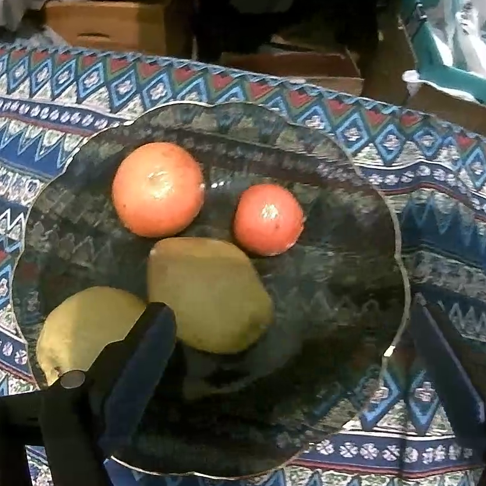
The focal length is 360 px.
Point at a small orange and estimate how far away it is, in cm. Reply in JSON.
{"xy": [157, 191], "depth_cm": 21.3}
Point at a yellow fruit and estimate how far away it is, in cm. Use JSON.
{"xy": [209, 283], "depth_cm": 18.0}
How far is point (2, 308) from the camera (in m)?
0.19
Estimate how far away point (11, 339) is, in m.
0.18
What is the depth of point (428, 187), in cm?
25.9
